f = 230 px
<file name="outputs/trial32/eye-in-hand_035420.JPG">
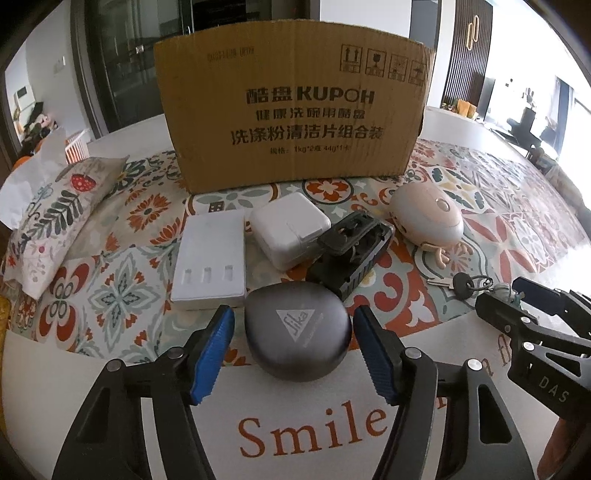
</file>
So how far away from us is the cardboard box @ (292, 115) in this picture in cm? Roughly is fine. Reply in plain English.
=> The cardboard box @ (292, 115) sits 15 cm from the camera.
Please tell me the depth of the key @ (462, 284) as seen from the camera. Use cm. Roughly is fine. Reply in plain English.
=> From where the picture was taken, the key @ (462, 284) is about 14 cm away.
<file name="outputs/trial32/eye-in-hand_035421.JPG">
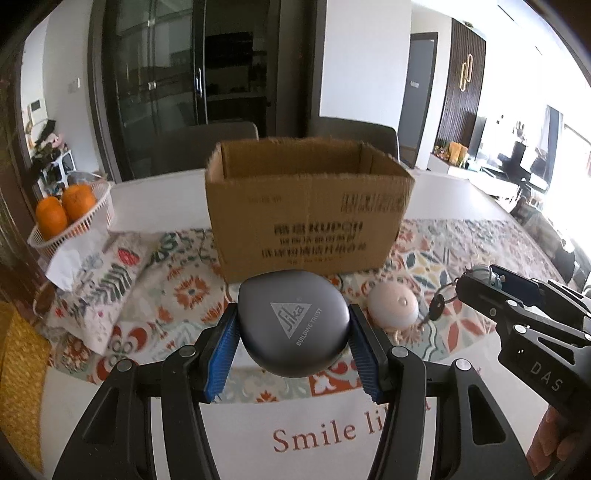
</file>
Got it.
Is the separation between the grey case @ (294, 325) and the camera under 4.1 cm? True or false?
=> False.
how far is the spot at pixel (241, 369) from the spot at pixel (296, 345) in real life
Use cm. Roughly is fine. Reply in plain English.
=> The actual distance between the spot at pixel (296, 345) and the spot at pixel (241, 369) is close to 16 cm.
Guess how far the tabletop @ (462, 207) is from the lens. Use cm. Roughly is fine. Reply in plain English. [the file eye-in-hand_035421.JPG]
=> The photo places the tabletop @ (462, 207) at a depth of 51 cm.
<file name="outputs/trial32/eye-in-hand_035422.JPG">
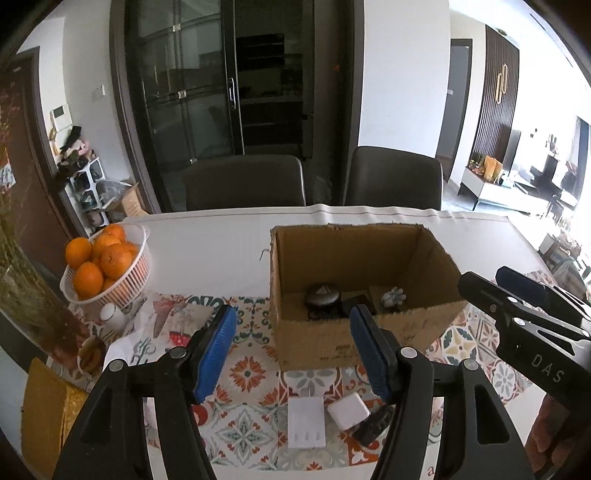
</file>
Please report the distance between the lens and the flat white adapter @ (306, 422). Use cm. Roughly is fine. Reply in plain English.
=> Along the camera's viewing axis, the flat white adapter @ (306, 422) is 23 cm out.
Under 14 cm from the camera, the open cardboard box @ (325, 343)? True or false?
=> False.
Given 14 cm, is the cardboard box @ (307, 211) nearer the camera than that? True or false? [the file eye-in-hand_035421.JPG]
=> False.
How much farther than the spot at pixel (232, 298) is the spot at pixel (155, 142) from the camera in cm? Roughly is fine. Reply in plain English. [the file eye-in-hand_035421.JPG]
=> The range offset of the spot at pixel (155, 142) beyond the spot at pixel (232, 298) is 29 cm.
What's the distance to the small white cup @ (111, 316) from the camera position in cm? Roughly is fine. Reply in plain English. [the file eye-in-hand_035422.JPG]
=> The camera depth at the small white cup @ (111, 316) is 27 cm.
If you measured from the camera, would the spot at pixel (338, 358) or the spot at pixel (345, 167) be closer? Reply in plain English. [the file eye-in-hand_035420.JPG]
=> The nearer to the camera, of the spot at pixel (338, 358) and the spot at pixel (345, 167), is the spot at pixel (338, 358).
